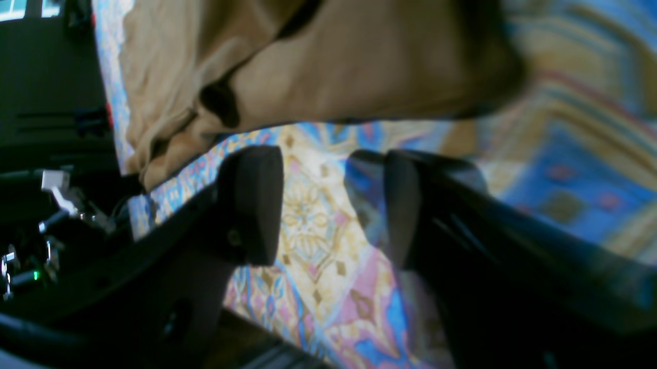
Tell me the distance from the camera to pixel [493, 108]. Measure in centimetres. A rough figure will do. Answer in a sentence. Pixel [493, 108] has a depth from the camera of 8 centimetres.
Tell me the distance from the camera to pixel [633, 155]. Measure in centimetres. A rough figure will do. Answer in a sentence. Pixel [633, 155] has a depth from the camera of 6 centimetres.
Tell me the distance from the camera to pixel [315, 130]. Measure in centimetres. A rough figure will do. Answer in a sentence. Pixel [315, 130] has a depth from the camera of 15 centimetres.
